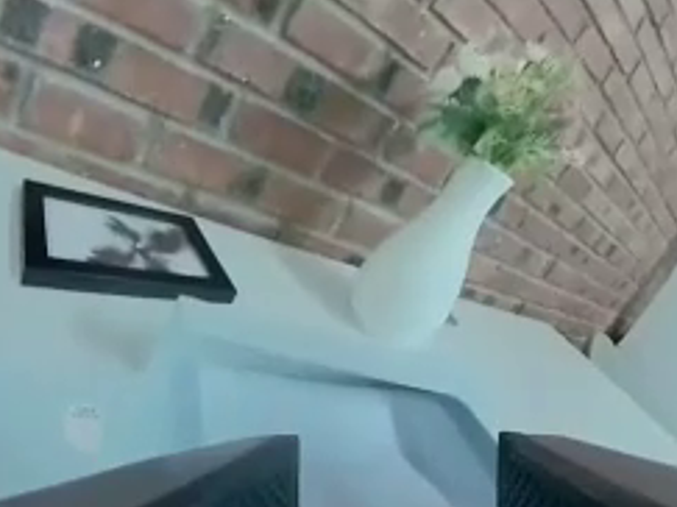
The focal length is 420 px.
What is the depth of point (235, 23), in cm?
35.6
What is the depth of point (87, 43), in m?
0.295
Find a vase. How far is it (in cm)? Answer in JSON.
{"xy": [405, 291], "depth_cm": 40.0}
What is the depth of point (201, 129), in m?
0.391
